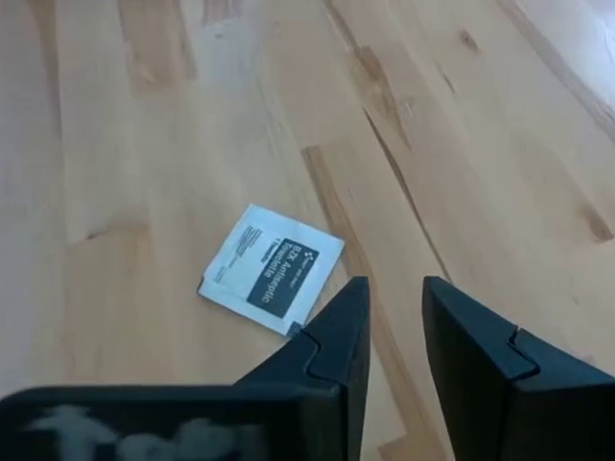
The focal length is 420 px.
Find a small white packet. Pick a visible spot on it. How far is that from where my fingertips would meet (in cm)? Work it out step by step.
Where the fingertips would meet: pixel (406, 301), depth ≈ 10.9 cm
Small white packet: pixel (269, 269), depth ≈ 20.4 cm
Forward = object depth - fingertip depth = 20.4 - 10.9 = 9.5 cm
Right of the fingertips ≈ -5.8 cm
Down from the fingertips ≈ 0.1 cm
Total distance = √(forward² + right² + down²) = √(9.5² + (-5.8)² + 0.1²) = 11.1 cm
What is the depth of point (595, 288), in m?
0.195
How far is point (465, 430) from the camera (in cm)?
7.7
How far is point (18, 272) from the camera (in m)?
0.210
